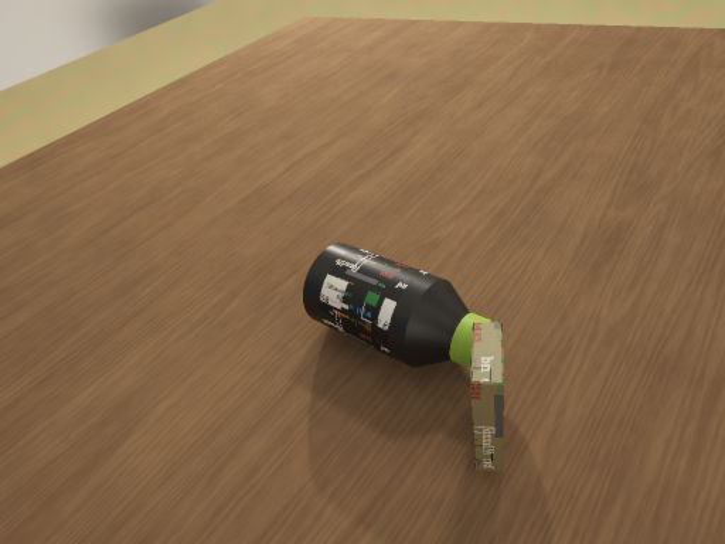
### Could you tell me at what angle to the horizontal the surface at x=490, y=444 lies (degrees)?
90

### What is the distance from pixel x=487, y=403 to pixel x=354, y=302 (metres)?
0.109

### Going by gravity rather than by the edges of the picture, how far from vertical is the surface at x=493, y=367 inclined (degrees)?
90

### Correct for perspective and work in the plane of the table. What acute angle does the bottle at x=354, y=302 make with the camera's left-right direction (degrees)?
38

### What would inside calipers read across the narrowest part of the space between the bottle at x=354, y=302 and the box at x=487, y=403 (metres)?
0.011

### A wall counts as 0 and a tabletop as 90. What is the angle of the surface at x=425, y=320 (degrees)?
42

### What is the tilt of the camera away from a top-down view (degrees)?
51

